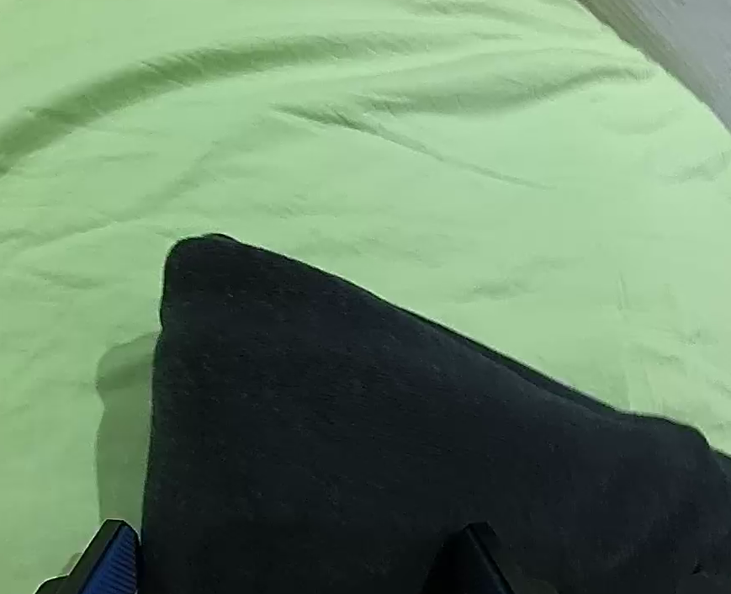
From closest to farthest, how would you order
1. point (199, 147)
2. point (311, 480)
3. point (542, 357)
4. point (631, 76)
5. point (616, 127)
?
point (311, 480)
point (199, 147)
point (542, 357)
point (616, 127)
point (631, 76)

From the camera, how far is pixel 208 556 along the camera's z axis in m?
0.102

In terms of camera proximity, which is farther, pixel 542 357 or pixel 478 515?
pixel 542 357

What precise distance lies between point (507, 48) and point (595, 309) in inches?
8.37

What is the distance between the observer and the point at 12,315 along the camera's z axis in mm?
135

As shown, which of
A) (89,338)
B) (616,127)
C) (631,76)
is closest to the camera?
(89,338)

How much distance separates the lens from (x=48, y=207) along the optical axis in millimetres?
153

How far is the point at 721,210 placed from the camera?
0.520m

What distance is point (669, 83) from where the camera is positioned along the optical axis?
57.2 cm

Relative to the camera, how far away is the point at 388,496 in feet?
0.384

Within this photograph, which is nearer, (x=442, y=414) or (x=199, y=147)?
(x=442, y=414)

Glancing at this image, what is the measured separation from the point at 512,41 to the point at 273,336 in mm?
357

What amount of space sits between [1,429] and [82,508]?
3.5 cm

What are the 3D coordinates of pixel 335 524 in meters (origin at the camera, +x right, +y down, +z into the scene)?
(-0.006, 0.052, 0.111)

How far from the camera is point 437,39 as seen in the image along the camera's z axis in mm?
311

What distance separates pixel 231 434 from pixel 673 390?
317 millimetres

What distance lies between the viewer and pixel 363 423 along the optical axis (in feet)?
0.401

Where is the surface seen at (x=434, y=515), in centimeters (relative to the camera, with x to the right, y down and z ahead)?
(1.8, 5.3, 11.9)

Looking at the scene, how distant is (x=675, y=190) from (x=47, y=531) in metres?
0.553

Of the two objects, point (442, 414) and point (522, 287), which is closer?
point (442, 414)

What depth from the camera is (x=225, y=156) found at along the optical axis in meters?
0.197

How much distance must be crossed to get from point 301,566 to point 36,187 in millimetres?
152

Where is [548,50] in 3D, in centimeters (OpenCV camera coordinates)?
(16.4, -22.0, 39.8)
